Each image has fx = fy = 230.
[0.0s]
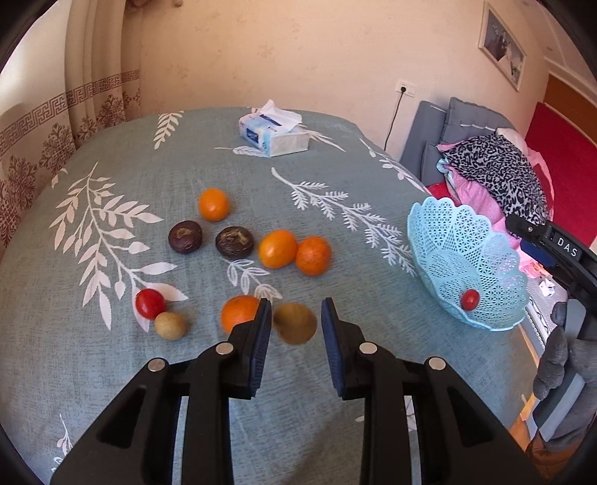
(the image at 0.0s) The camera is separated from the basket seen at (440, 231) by 30.6 cm.
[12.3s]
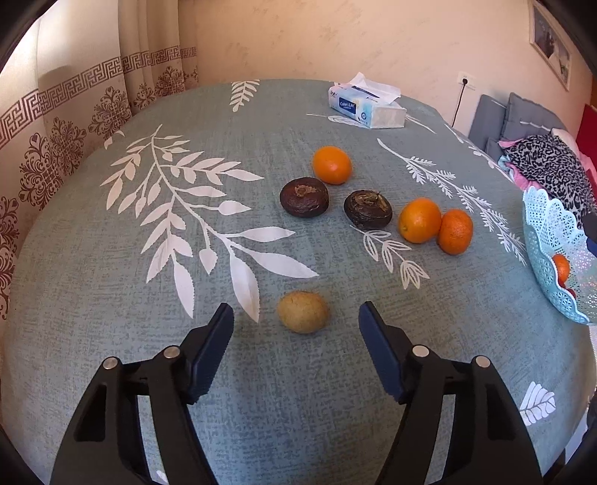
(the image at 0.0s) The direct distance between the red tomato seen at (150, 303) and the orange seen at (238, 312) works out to 8.0 cm.
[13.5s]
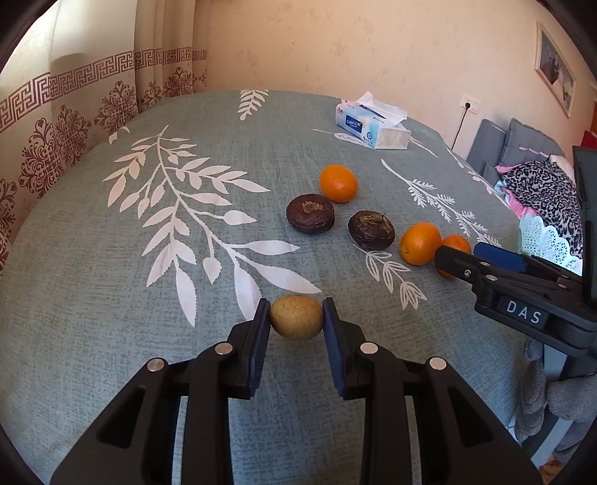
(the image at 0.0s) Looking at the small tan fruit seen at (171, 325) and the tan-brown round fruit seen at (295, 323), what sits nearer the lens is the tan-brown round fruit.
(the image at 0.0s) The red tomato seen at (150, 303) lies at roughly 16.4 cm from the camera.
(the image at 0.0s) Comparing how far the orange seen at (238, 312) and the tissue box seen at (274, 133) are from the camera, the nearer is the orange.
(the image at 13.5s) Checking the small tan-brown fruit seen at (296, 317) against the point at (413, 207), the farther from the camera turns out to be the point at (413, 207).
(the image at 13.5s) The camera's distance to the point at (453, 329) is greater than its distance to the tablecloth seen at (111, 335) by 3.8 cm.
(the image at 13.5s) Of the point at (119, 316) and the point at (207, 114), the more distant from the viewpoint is the point at (207, 114).
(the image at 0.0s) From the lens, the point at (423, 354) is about 18.6 cm away.
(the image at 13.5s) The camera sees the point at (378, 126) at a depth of 31.9 cm.
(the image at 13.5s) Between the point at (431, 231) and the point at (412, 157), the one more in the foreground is the point at (431, 231).
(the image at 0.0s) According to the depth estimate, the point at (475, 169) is 109.0 cm from the camera.
